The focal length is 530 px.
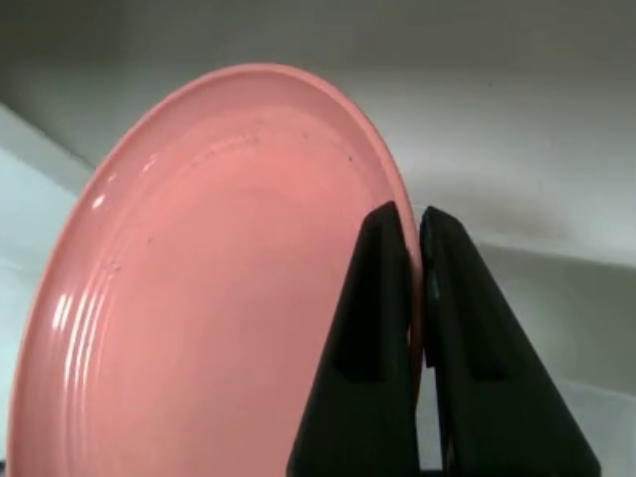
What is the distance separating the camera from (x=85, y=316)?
0.191 meters

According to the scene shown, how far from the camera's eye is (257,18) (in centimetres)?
31.2

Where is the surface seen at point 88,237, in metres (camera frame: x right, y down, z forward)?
(-0.079, 0.000, 0.191)

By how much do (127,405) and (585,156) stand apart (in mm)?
192

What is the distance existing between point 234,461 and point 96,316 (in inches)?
2.98

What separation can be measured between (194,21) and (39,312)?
0.214 metres

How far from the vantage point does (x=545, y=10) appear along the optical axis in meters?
0.237

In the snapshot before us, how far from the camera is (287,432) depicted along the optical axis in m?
0.141

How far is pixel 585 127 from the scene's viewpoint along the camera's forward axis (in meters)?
0.206

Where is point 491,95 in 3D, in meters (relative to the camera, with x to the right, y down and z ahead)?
(0.078, -0.065, 0.230)

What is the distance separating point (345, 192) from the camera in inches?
5.52

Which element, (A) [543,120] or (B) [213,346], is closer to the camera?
(B) [213,346]

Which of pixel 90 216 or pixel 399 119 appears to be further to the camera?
pixel 399 119

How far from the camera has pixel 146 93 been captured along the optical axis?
325mm

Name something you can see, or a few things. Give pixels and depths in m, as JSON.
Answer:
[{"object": "plate", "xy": [202, 269], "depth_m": 0.172}]

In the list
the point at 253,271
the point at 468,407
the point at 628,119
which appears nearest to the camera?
the point at 468,407

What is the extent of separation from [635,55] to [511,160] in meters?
0.071

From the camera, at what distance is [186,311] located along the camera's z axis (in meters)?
0.172
